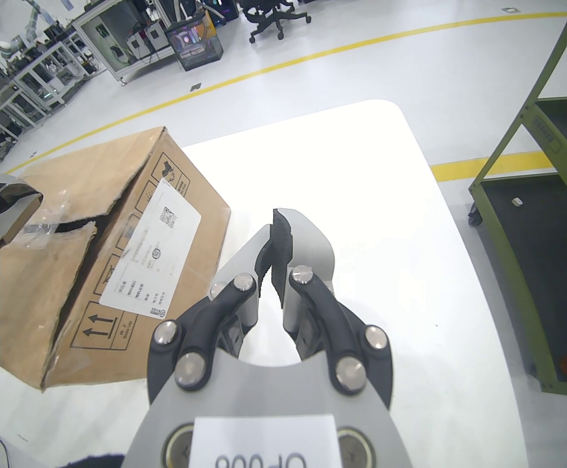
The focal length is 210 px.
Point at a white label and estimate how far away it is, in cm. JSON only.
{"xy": [142, 283], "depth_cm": 20.2}
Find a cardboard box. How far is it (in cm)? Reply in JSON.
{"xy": [115, 233], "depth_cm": 17.9}
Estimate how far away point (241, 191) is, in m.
0.375
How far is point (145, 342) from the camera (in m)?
0.202
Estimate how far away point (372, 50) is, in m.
1.564
